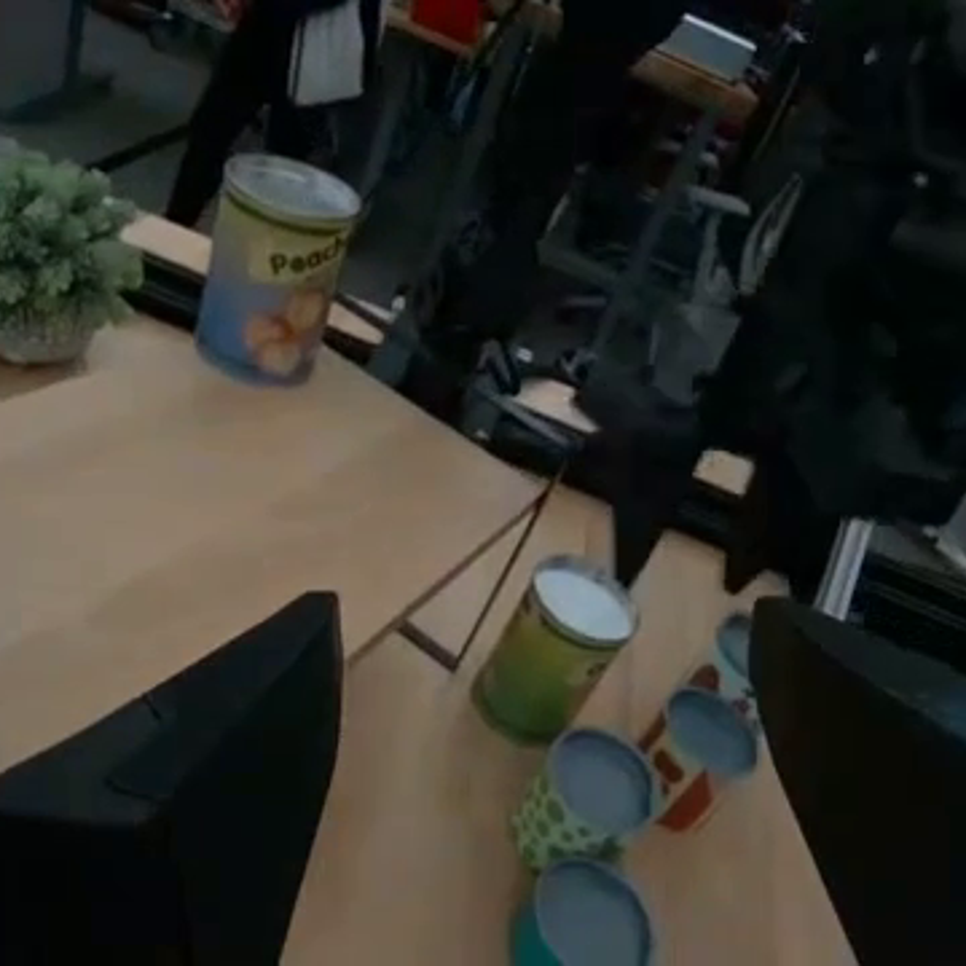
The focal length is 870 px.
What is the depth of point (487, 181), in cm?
61.8
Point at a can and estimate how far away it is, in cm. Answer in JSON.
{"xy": [291, 205], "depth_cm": 41.8}
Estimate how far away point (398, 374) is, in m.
0.718
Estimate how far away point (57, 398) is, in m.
0.401
